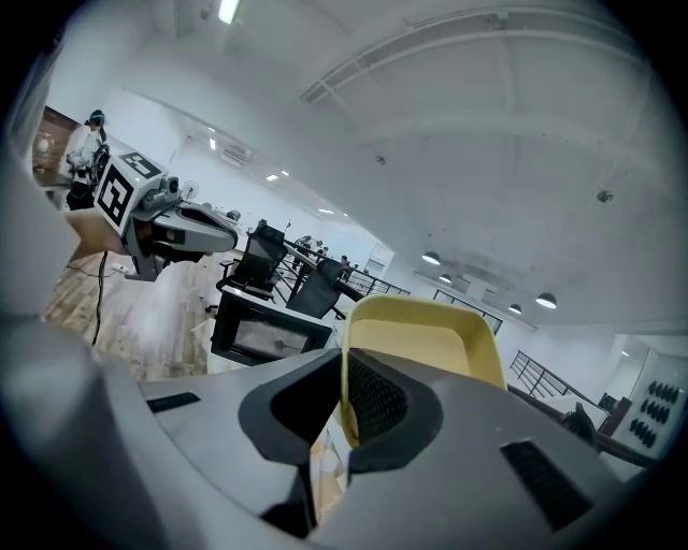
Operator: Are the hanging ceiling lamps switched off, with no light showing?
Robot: No, they're lit.
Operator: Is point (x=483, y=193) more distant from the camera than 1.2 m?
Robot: yes
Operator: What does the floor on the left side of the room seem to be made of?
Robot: Wood or wood-look planks.
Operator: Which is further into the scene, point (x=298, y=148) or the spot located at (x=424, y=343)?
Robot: Point (x=298, y=148) is farther.
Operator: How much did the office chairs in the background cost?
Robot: Can't tell from the photo.
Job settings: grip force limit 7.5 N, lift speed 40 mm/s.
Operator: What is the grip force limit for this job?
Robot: The grip force limit is 7.5 N.
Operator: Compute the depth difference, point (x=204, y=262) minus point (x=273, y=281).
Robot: Roughly 0.78 m farther from the camera.
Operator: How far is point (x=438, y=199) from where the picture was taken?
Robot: The depth is 3.37 m.
